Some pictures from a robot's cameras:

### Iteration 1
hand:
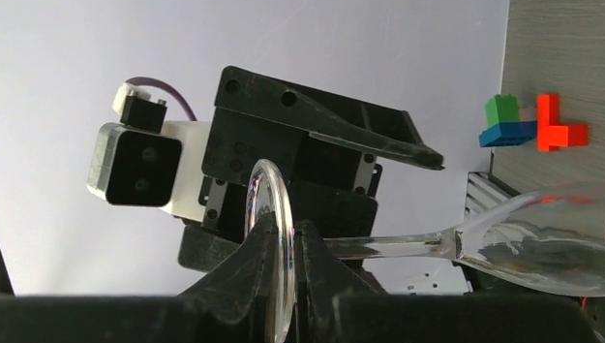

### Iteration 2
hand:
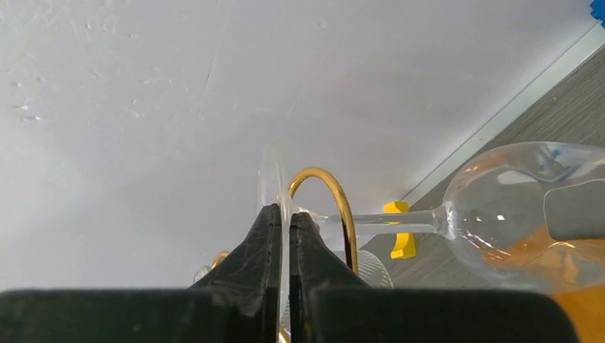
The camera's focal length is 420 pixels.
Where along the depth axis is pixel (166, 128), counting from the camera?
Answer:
40.3 cm
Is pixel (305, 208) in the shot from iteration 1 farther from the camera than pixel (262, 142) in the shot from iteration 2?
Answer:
nope
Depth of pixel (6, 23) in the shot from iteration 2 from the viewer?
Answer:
28.4 cm
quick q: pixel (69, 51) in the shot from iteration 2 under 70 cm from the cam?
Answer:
yep
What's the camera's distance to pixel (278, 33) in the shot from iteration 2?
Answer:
34.2 cm
